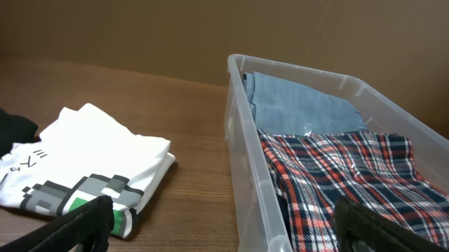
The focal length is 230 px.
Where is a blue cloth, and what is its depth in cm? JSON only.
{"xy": [293, 110], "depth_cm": 37.4}
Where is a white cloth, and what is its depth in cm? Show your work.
Position in the image: (92, 160)
Opposite edges: (13, 146), (158, 184)
Apparent size = √((158 − 13)² + (184 − 146)²) = 150 px
Real size ≈ 18.0 cm
Depth = focal length × real size / apparent size = 230 × 18.0 / 150 = 27.6 cm
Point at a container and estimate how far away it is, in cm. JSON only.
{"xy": [262, 207], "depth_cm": 14.5}
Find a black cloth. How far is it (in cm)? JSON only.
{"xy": [17, 128], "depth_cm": 29.8}
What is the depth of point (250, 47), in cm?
56.9
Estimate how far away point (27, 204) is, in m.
0.229
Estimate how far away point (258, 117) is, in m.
0.328
